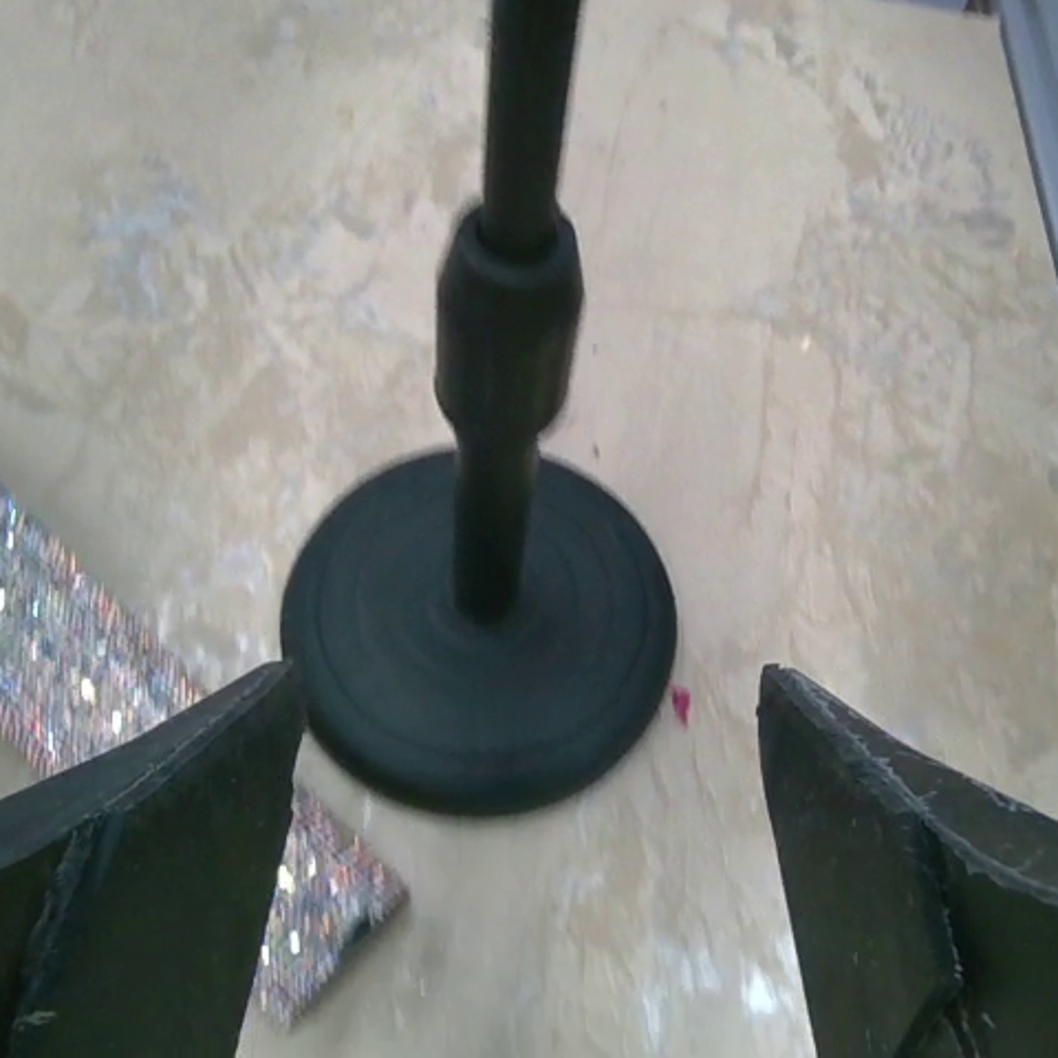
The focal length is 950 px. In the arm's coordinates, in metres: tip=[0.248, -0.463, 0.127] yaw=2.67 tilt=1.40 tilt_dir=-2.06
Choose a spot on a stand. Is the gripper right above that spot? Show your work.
Stand: pixel (479, 611)
Where the gripper would land: (513, 862)
Error right in the image ≈ -0.011 m
Error up in the image ≈ 0.057 m
Image right, in the arm's axes = (cos(yaw), sin(yaw)) = (cos(2.67), sin(2.67)) = (-0.891, 0.454)
Image up, in the arm's axes = (-sin(yaw), cos(yaw)) = (-0.454, -0.891)
Move = error right * image right + error up * image up = -0.011 * (-0.891, 0.454) + 0.057 * (-0.454, -0.891) = (-0.016, -0.056) m
Target = tip + move = (0.248, -0.463) + (-0.016, -0.056) = (0.232, -0.519) m
Length of the move = sqrt((-0.016)^2 + (-0.056)^2) = 0.058 m
Lined up (within 0.02 m)? 0.058 >= 0.02, so no
